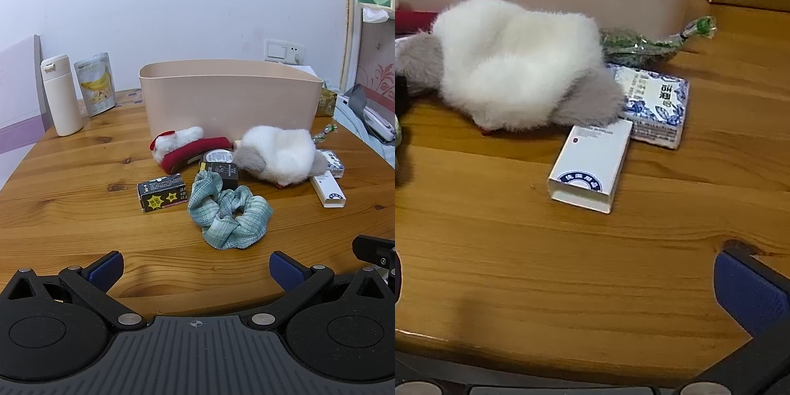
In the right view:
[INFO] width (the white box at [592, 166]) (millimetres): 31
